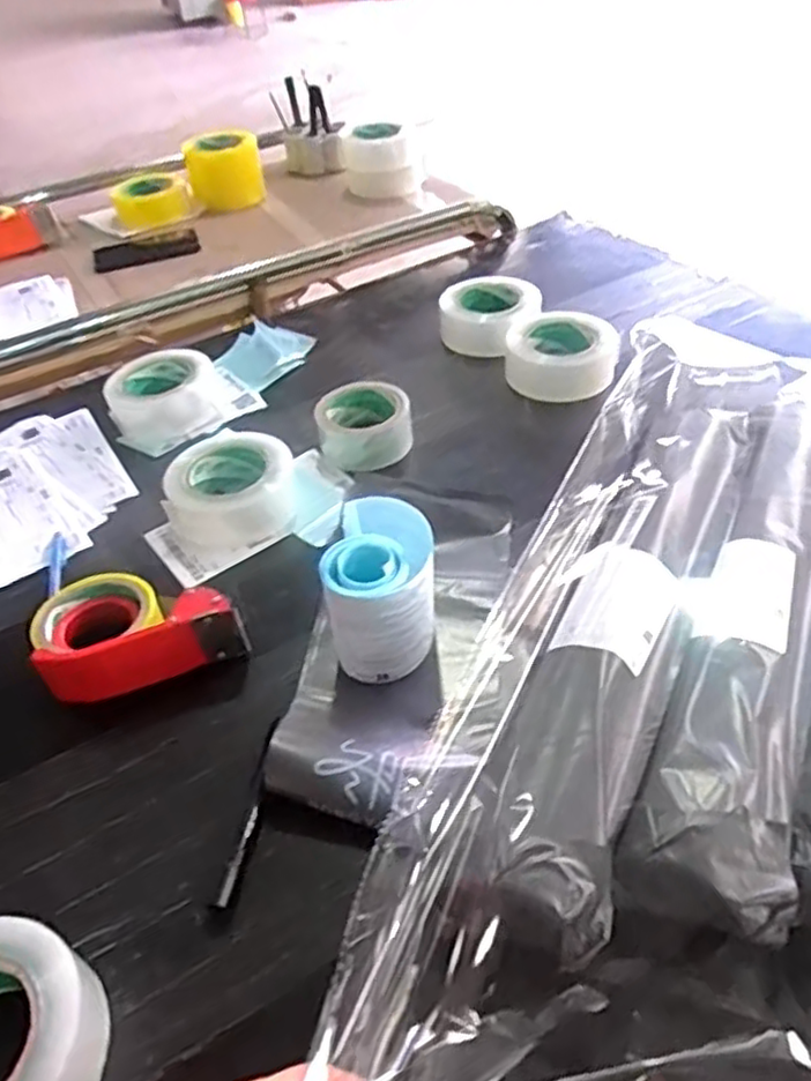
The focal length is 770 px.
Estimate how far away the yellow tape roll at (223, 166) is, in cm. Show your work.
Endpoints: (216, 132), (233, 212)
Real size: about 14.0 cm
Size in the image = sqrt((233 - 216)^2 + (212 - 132)^2) = 82 px
Distance from the camera = focal length * real size / size in the image = 770 * 14.0 / 82 = 131.5 cm
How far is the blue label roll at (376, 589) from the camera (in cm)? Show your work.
Endpoints: (376, 496), (376, 684)
Real size: about 15.0 cm
Size in the image = 684 - 496 = 188 px
Distance from the camera = focal length * real size / size in the image = 770 * 15.0 / 188 = 61.4 cm
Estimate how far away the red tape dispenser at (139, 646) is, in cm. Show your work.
Endpoints: (31, 662), (228, 598)
Real size: about 17.2 cm
Size in the image = sqrt((228 - 31)^2 + (662 - 598)^2) = 207 px
Distance from the camera = focal length * real size / size in the image = 770 * 17.2 / 207 = 64.0 cm
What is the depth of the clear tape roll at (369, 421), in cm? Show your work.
Endpoints: (315, 423), (412, 423)
Real size: about 10.6 cm
Size in the image = 412 - 315 = 97 px
Distance from the camera = focal length * real size / size in the image = 770 * 10.6 / 97 = 84.1 cm
